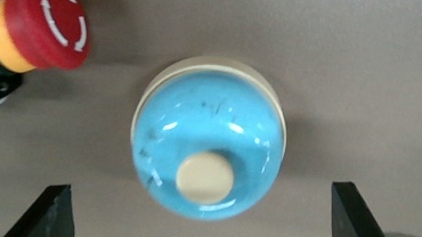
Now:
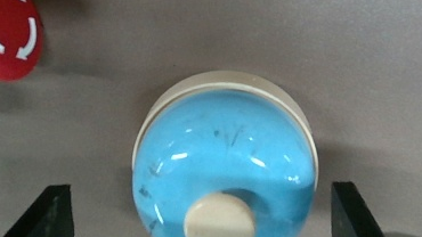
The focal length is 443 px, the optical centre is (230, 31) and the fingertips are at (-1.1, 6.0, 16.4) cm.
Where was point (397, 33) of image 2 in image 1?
[385, 22]
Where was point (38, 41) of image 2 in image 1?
[87, 36]
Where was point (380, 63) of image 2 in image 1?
[371, 47]
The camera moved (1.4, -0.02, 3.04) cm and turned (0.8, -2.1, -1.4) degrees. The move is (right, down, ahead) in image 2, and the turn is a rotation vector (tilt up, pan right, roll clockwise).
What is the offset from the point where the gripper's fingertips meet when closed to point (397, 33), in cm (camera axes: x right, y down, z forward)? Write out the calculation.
Match in image 1: (385, 22)
Lens distortion: small
Corrected for the turn = (385, 22) rotated by (-0.8, 2.1, 1.4) degrees = (404, 32)
Disparity in x = 404 − 397 = 7 px, too small to triangulate
Depth by eye ≈ 15.1 cm
Right of the camera = (x − centre x) × depth / focal length = (397 − 230) × 15.1 / 443 = 5.7 cm
Down from the camera = (y − centre y) × depth / focal length = (33 − 31) × 15.1 / 443 = 0.1 cm
Offset = (right, down, depth) − fingertips = (5.7, 0.1, 15.1) − (-1.1, 6.0, 16.4) = (6.8, -5.9, -1.3) cm
Between the fingers? no
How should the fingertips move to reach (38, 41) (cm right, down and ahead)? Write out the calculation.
Match in image 1: (87, 36)
Lens distortion: small
Corrected for the turn = (87, 36) rotated by (-0.8, 2.1, 1.4) degrees = (105, 39)
Disparity in x = 105 − 38 = 67 px
Pixels from centre = 105 − 230 = -125 px
Depth = (focal length × move right − pixels from centre × move ahead) / disparity = (443 × 1.4 − (-125) × 3.04) / 67 = (620.2 − (-380)) / 67 = 1000.2 / 67 = 14.9 cm
Right of the camera = (x − centre x) × depth / focal length = (38 − 230) × 14.9 / 443 = -6.5 cm
Down from the camera = (y − centre y) × depth / focal length = (41 − 31) × 14.9 / 443 = 0.3 cm
Offset = (right, down, depth) − fingertips = (-6.5, 0.3, 14.9) − (-1.1, 6.0, 16.4) = (-5.4, -5.7, -1.5) cm
Between the fingers? no
